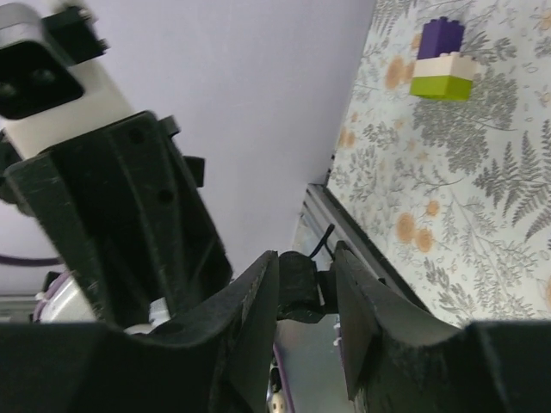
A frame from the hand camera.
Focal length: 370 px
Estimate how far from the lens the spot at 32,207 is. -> 18.1 cm.
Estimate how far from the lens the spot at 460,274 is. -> 36.2 cm.
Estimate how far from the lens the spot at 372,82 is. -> 57.0 cm.
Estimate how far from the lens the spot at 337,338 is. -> 60.1 cm.
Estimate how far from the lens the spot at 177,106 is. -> 67.8 cm.
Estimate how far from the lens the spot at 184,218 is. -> 20.9 cm.
